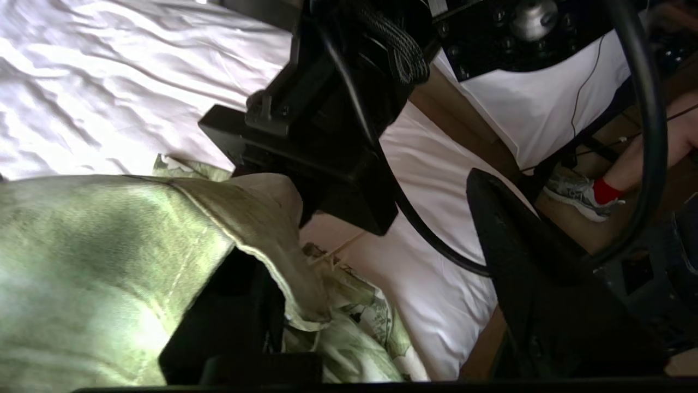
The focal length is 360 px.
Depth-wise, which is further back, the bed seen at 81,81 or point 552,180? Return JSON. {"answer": "point 552,180"}
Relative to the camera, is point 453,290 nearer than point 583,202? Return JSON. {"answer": true}
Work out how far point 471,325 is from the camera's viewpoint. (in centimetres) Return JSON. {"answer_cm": 48.6}
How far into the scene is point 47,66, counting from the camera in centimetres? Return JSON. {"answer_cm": 51.6}
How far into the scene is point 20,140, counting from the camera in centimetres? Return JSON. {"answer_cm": 45.6}
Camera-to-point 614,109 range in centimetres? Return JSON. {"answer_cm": 102.5}
